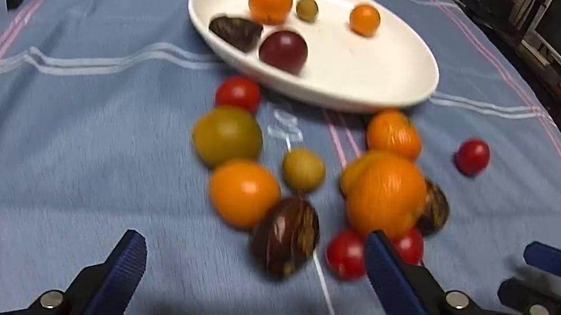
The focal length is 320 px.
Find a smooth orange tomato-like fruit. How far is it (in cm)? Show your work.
Location: (245, 190)
Endpoints: (218, 214), (264, 168)
Size in pixels = sqrt((264 - 218)^2 + (214 - 168)^2) = 65 px
Actual size: about 3.3 cm
Depth = focal length * actual size / size in pixels = 320 * 3.3 / 65 = 16.2 cm
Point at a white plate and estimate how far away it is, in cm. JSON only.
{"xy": [349, 73], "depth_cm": 28.6}
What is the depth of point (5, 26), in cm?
26.4
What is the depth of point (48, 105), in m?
0.203
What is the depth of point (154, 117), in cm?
21.2
